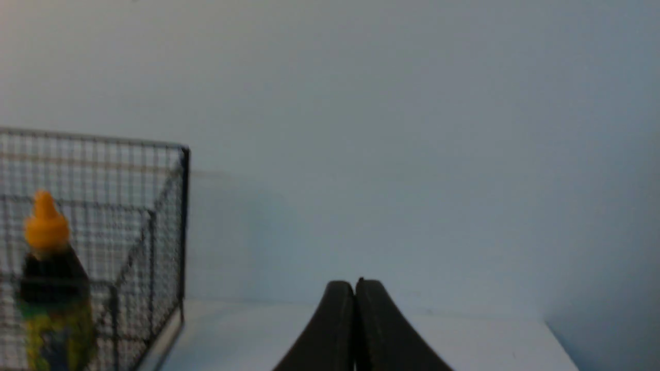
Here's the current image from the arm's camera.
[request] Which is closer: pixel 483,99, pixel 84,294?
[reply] pixel 84,294
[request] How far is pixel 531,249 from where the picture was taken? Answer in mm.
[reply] 620 mm
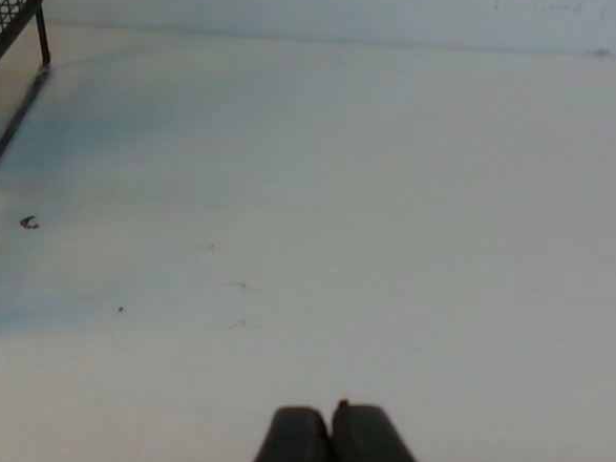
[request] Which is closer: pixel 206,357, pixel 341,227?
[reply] pixel 206,357
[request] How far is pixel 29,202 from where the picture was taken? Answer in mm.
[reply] 427 mm
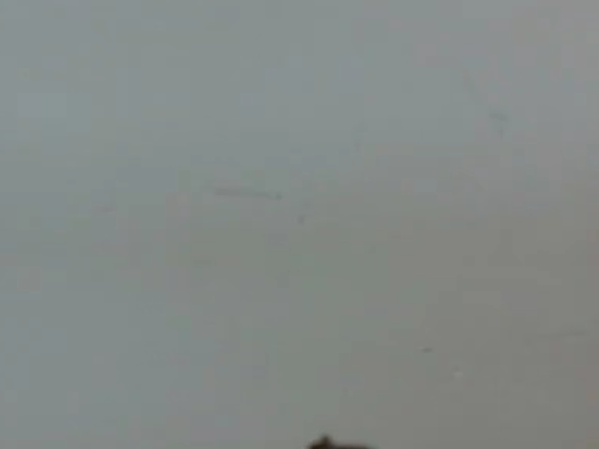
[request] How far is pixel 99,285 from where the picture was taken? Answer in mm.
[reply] 326 mm
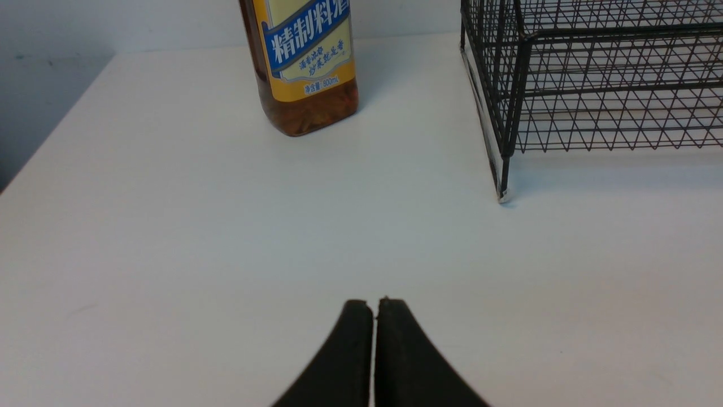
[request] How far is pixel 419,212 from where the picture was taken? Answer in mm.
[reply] 351 mm
